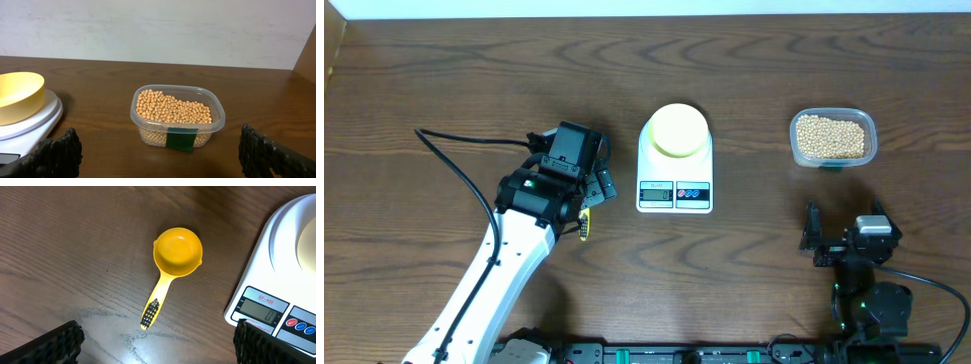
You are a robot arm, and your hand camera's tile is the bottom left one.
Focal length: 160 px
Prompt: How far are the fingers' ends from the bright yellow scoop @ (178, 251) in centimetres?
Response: ~15.9 centimeters.

